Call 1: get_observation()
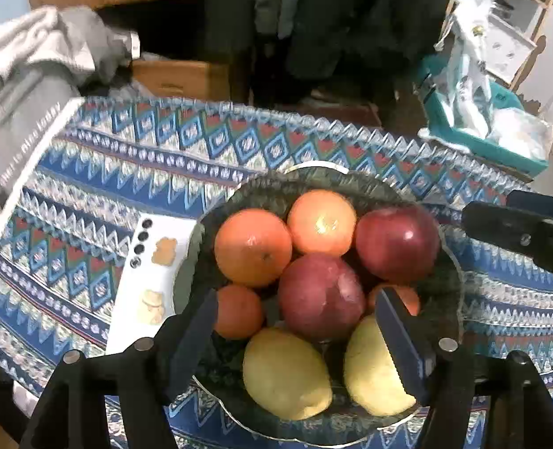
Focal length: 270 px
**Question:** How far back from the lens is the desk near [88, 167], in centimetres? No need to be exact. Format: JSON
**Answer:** {"estimate_cm": 28}

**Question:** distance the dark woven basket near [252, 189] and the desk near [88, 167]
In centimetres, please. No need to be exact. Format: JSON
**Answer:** {"estimate_cm": 22}

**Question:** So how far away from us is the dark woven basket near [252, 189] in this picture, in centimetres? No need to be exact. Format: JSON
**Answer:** {"estimate_cm": 25}

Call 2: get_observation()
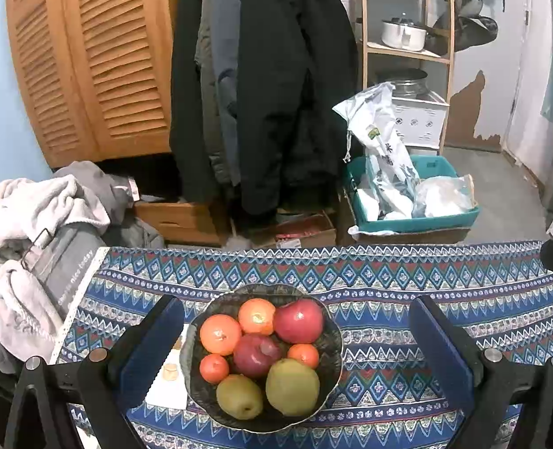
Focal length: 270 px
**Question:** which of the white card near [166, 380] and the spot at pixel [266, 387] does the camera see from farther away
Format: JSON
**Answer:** {"estimate": "white card near [166, 380]"}

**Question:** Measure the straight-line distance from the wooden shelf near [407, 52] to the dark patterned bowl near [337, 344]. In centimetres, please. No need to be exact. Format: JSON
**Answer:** {"estimate_cm": 80}

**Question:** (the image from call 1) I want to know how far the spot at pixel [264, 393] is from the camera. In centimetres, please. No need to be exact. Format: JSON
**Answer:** {"estimate_cm": 15}

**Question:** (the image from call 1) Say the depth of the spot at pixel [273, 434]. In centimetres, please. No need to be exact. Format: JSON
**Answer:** {"estimate_cm": 15}

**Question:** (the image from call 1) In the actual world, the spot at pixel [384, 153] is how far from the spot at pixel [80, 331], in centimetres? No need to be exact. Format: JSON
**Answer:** {"estimate_cm": 40}

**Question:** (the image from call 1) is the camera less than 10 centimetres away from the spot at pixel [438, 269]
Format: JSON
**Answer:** {"estimate": false}

